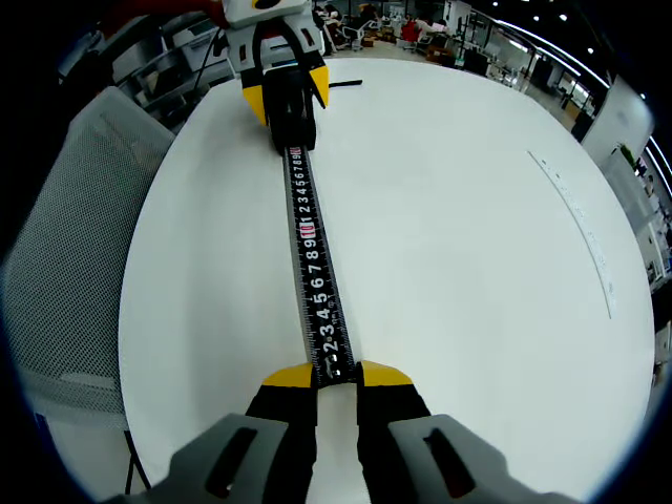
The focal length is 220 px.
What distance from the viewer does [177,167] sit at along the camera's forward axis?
21.9 cm

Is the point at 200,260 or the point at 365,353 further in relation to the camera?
the point at 200,260

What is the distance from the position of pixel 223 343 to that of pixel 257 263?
64 mm

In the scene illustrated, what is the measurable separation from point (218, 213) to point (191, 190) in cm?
6.4

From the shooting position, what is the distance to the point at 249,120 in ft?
0.826

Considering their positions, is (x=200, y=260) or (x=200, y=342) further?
(x=200, y=260)

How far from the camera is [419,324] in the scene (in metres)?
0.135

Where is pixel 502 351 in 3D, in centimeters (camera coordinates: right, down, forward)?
(12.1, 6.8, 12.2)

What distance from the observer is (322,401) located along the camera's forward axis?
0.379ft

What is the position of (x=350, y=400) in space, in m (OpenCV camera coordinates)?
(0.007, 0.085, 0.116)

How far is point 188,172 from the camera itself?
8.28 inches

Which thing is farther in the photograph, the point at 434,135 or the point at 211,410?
the point at 434,135

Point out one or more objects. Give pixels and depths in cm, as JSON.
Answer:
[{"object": "blade", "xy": [310, 240], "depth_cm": 14.9}]

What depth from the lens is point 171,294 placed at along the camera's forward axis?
0.145 m

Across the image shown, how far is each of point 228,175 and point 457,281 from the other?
0.234 meters

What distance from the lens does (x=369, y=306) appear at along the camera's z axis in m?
0.142

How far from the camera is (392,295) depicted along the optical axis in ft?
0.473

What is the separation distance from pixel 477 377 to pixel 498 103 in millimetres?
575
